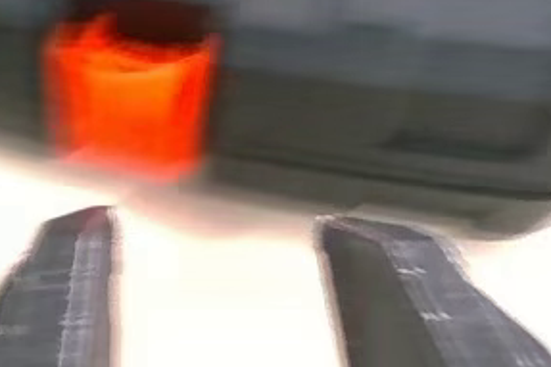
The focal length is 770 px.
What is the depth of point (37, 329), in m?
0.07
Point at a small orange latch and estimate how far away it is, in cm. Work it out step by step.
Position in the image: (125, 100)
Edges: (46, 76), (206, 111)
Span in the image = sqrt((206 - 46)^2 + (111 - 76)^2) = 164 px
True span: about 3.6 cm
Depth = focal length * true span / span in the image = 770 * 3.6 / 164 = 16.9 cm
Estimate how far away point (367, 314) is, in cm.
8.4
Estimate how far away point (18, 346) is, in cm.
7.0
